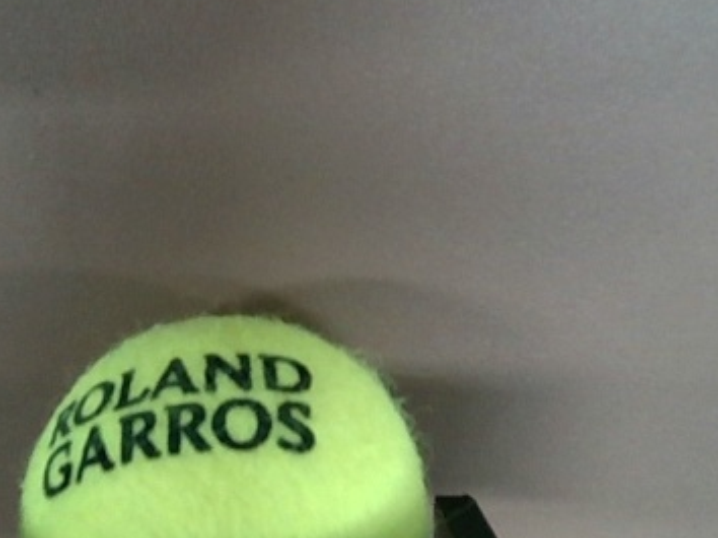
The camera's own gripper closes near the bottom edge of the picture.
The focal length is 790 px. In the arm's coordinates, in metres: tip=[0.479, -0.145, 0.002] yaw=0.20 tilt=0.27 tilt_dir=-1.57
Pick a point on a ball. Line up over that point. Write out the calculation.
Ball: at (226, 510)
Spot straight below the gripper: (208, 494)
Error right in the picture ≈ 0.008 m
Error up in the picture ≈ 0.041 m (measured in the arm's xy plane; from this camera angle, the point appears below the landing spot)
Picture right, in the arm's axes = (cos(yaw), sin(yaw)) = (cos(0.20), sin(0.20)) = (0.980, 0.199)
Picture up, in the arm's axes = (-sin(yaw), cos(yaw)) = (-0.199, 0.980)
Move = error right × picture right + error up × picture up = 0.008 × (0.980, 0.199) + 0.041 × (-0.199, 0.980) = (0.000, 0.042) m
New position = tip + move = (0.479, -0.145) + (0.000, 0.042) = (0.479, -0.103) m
Distance to move = √(0.000² + 0.042²) = 0.042 m
Already lined up (within 0.02 m)? 0.042 ≥ 0.02, so no
